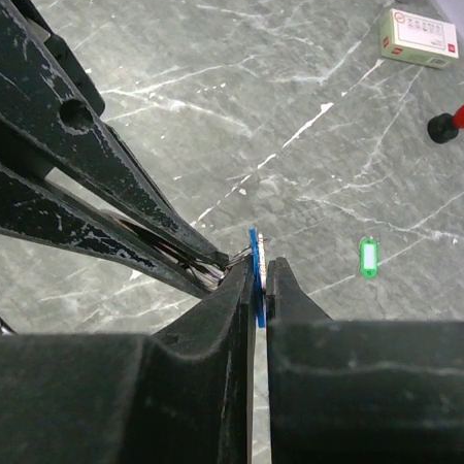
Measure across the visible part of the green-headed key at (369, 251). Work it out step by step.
Real size: about 5.0 cm
Opposite edges: (369, 237), (369, 277)
Size in the image = 277 - 237 = 40 px
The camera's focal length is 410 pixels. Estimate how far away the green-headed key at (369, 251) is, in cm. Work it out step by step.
Depth = focal length * real size / size in the image = 410 * 5.0 / 40 = 51.2 cm
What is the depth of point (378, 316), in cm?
50.6
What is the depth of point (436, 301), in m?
0.54
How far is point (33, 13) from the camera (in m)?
0.12
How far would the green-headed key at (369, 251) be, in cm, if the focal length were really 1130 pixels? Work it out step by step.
Depth = focal length * real size / size in the image = 1130 * 5.0 / 40 = 141.2 cm
